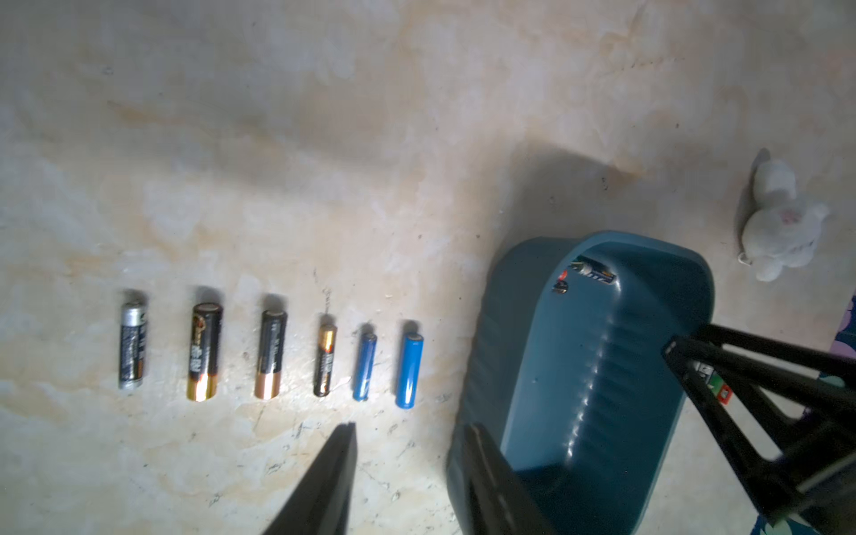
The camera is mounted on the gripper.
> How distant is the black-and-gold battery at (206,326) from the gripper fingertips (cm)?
12.9 centimeters
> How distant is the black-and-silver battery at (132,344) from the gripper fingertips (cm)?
15.7 centimeters
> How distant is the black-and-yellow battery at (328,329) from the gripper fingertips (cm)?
10.5 centimeters
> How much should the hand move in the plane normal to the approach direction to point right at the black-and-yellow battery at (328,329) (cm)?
5.5 centimeters left, 2.6 centimeters down
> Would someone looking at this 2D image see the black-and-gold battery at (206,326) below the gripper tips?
no
